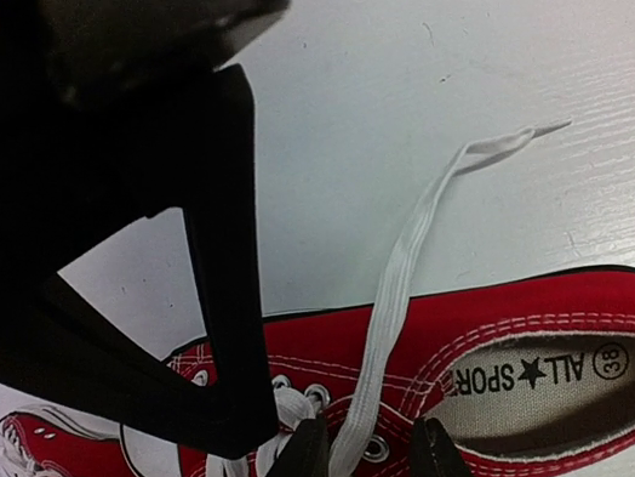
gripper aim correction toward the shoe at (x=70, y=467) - Left: 0.156 metres, down: 0.089 metres
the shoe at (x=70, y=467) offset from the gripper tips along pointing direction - 0.015 metres
